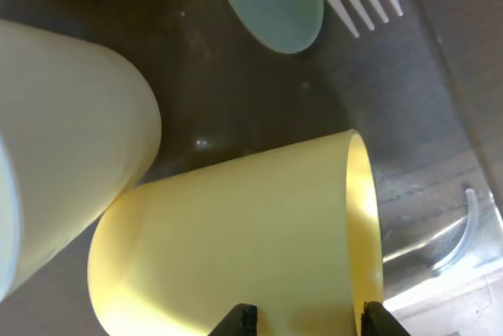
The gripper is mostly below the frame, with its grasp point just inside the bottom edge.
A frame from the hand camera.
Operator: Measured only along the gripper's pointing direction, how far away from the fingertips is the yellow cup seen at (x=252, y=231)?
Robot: About 0.2 in along the axis.
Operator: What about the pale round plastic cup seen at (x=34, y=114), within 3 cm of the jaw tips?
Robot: no
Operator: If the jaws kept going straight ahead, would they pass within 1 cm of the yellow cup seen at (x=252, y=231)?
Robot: no
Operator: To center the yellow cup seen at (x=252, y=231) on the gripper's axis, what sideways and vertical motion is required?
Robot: It's 0.4 in left and 0.9 in up in the gripper's frame.
